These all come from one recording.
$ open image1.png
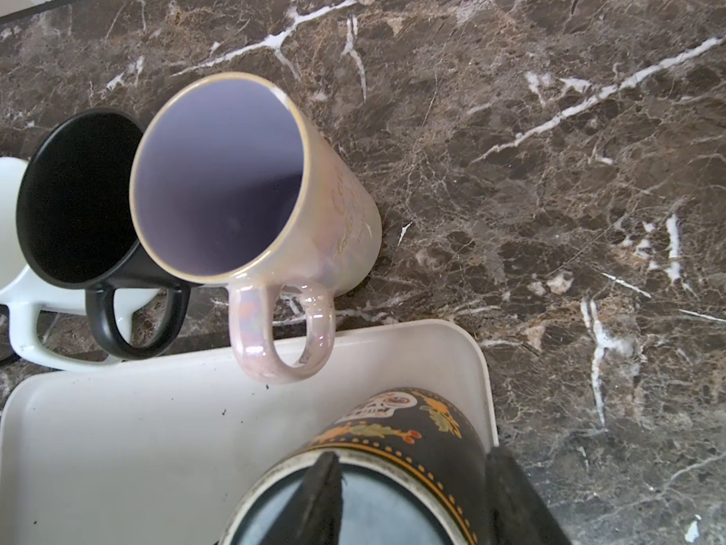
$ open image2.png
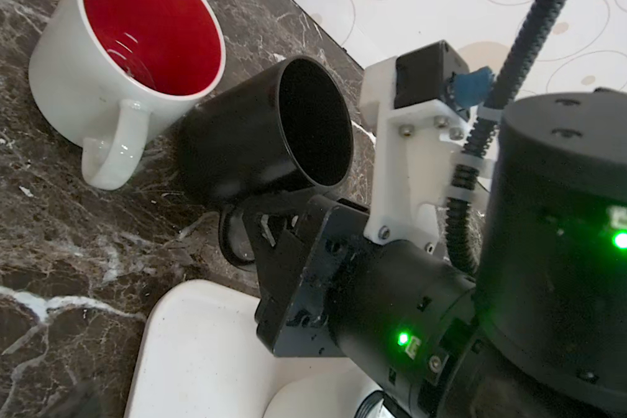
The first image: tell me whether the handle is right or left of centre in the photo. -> left
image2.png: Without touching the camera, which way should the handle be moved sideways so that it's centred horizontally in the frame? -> right
